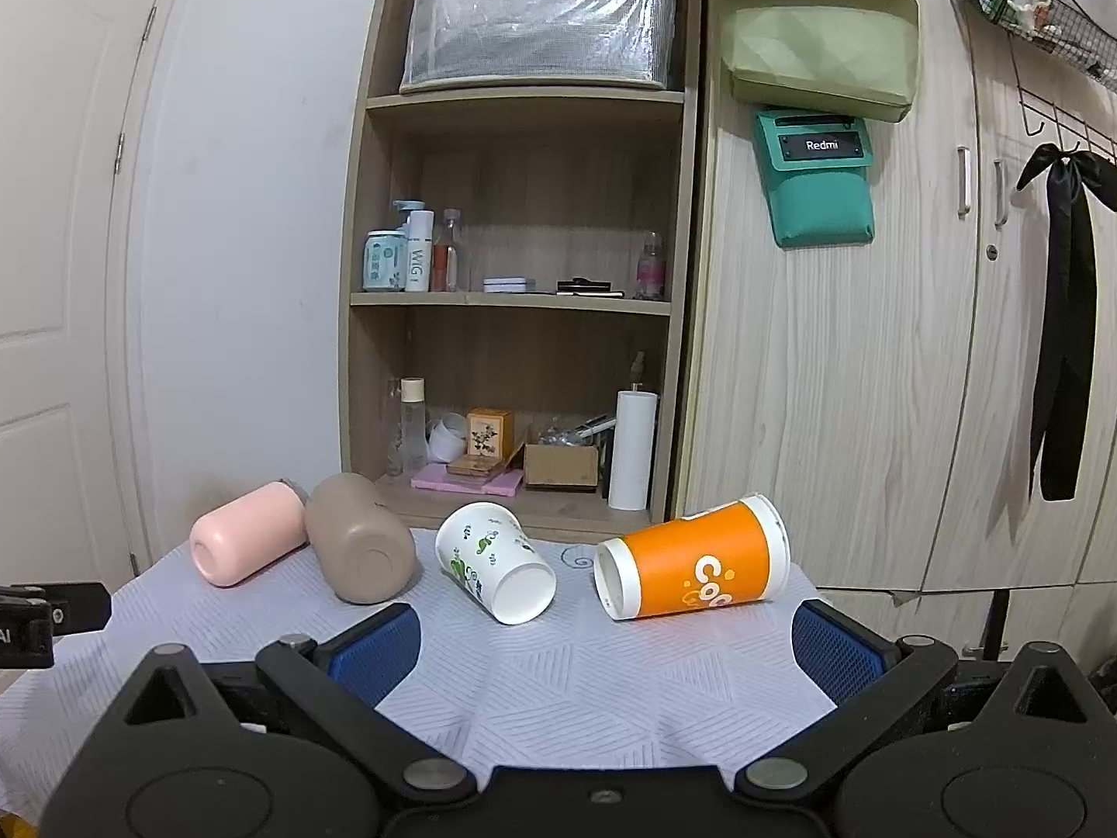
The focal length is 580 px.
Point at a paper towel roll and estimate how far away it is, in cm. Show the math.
Pixel: (634, 410)
Edge pixels: (626, 509), (638, 391)
Span in pixels = sqrt((638 - 626)^2 + (509 - 391)^2) = 119 px
Physical span: about 18.0 cm
Depth = focal length * physical span / span in pixels = 580 * 18.0 / 119 = 87.7 cm
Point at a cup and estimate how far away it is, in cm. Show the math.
Pixel: (721, 556)
Edge pixels: (600, 597), (787, 538)
Span in pixels = sqrt((787 - 600)^2 + (597 - 538)^2) = 196 px
Physical span: about 15.1 cm
Depth = focal length * physical span / span in pixels = 580 * 15.1 / 196 = 44.7 cm
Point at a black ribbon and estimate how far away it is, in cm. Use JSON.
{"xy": [1066, 353], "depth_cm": 54.5}
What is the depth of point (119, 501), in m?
1.12
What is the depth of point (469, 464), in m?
0.93
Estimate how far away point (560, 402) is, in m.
1.05
